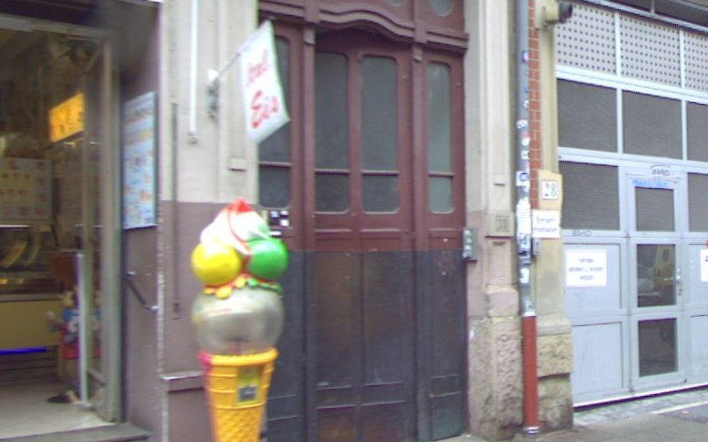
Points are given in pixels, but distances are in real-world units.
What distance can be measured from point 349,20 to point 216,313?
2.36m

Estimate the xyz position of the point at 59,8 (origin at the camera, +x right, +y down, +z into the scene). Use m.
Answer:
(-1.69, -1.19, 5.52)

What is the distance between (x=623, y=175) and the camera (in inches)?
303

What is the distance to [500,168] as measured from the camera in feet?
21.8

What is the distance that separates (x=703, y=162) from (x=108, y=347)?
5717 mm

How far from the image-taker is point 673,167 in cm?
813

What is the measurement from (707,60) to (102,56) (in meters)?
6.42

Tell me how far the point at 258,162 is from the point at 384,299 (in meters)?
1.40

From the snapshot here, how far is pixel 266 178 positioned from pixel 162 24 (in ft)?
3.73

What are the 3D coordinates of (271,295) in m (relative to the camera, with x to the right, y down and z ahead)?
(-0.45, 0.41, 5.17)

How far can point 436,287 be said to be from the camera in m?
6.53

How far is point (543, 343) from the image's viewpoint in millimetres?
6640

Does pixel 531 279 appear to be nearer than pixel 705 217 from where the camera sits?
Yes

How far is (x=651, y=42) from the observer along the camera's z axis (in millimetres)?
8026

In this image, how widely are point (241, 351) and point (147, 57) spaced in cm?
181

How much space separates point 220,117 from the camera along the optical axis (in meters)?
5.52

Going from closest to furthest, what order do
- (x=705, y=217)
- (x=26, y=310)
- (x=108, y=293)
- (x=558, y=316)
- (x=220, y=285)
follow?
(x=220, y=285)
(x=108, y=293)
(x=558, y=316)
(x=26, y=310)
(x=705, y=217)

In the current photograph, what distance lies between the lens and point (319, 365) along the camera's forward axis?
244 inches

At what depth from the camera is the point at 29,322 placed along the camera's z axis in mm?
7474

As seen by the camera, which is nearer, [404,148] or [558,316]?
[404,148]

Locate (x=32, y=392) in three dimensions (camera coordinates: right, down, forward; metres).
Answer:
(-2.56, 1.35, 7.69)

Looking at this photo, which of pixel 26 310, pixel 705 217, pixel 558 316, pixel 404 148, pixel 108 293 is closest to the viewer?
pixel 108 293
